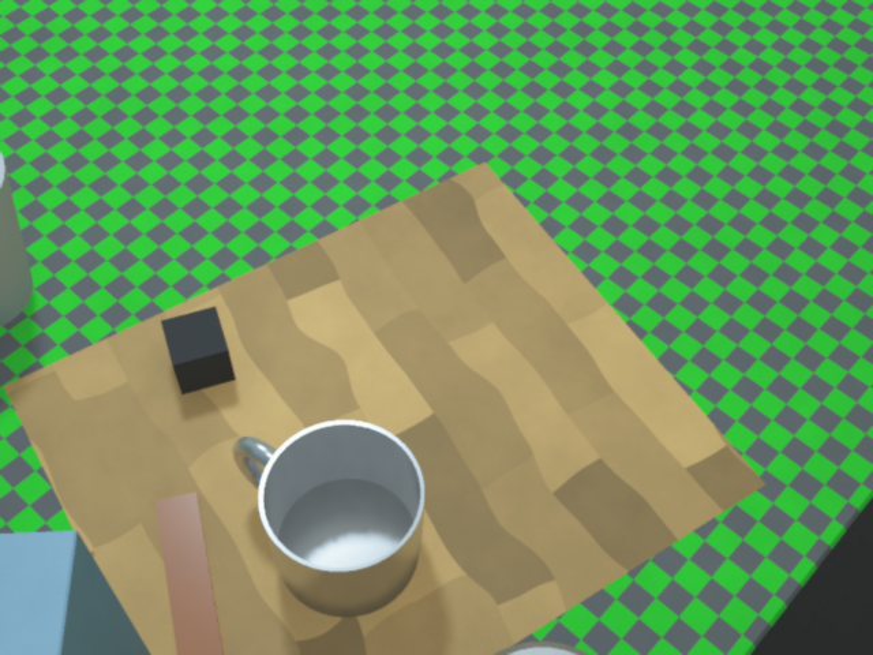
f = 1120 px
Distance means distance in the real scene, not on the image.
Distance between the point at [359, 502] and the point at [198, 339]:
12 centimeters
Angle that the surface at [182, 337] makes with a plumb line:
90 deg
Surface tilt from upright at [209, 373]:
0 deg
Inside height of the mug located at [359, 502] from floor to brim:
5 centimeters
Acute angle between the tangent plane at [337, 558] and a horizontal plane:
0 deg
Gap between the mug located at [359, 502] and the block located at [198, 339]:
6 centimeters
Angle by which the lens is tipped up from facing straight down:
34 deg
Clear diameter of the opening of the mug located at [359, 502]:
7 centimeters
